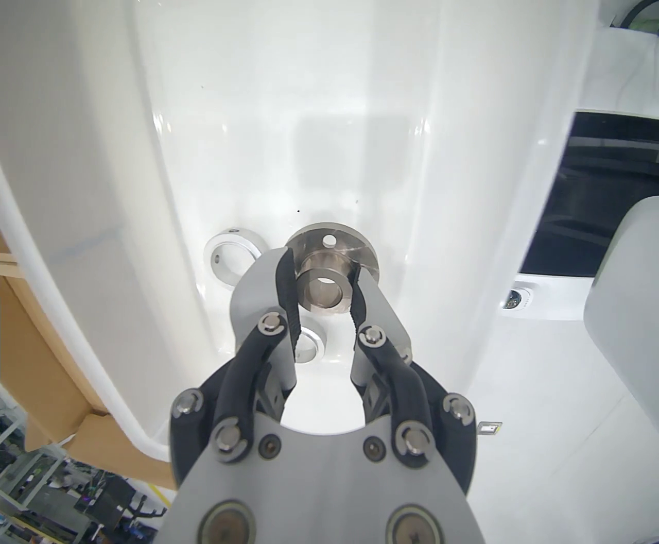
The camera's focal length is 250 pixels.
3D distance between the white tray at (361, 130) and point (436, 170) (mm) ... 51
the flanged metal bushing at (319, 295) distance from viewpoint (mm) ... 136
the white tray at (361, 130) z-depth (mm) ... 142
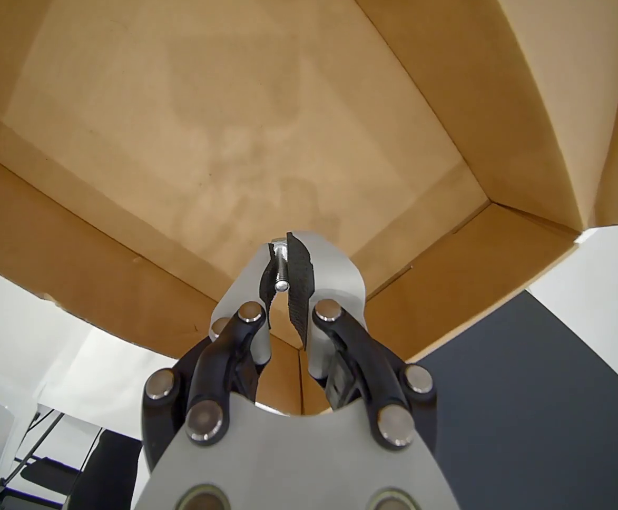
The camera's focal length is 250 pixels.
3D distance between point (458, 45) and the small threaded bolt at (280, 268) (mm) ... 123
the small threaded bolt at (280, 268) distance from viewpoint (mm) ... 126
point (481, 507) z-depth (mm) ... 525
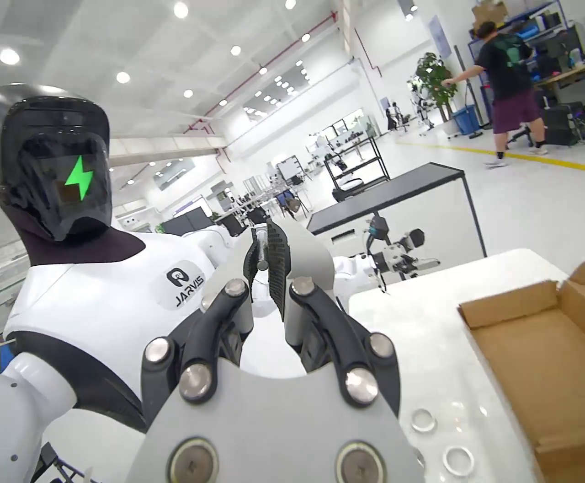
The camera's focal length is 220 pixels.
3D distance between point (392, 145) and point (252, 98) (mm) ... 3931
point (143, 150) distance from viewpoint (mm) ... 5185
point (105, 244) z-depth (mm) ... 352
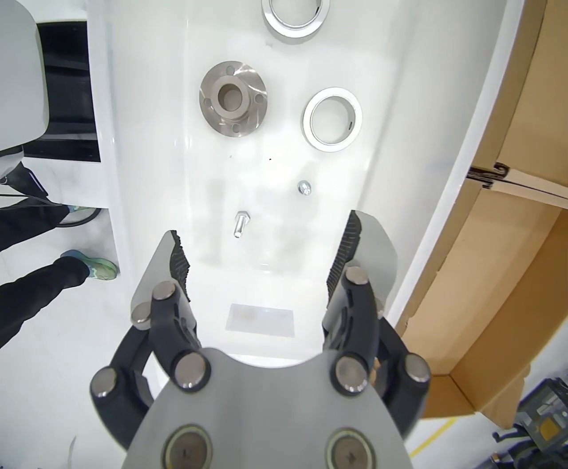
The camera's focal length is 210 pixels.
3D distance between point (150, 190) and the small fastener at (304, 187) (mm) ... 153
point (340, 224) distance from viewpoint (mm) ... 227
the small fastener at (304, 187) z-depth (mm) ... 205
